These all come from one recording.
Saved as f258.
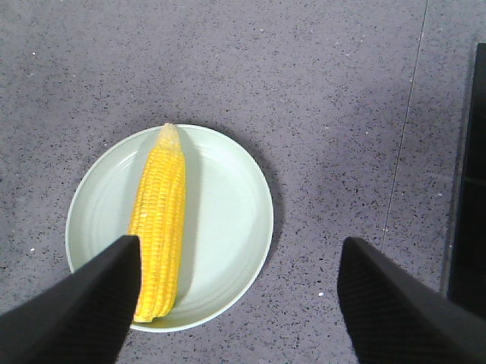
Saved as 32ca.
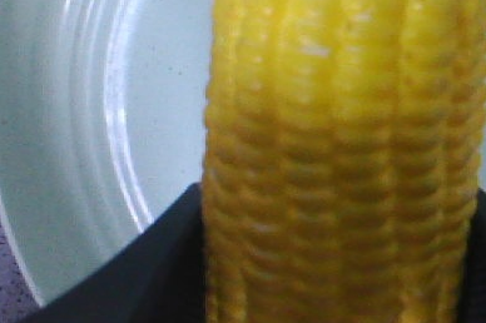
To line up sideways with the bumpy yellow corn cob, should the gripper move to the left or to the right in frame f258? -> left
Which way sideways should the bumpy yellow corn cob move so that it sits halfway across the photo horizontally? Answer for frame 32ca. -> left
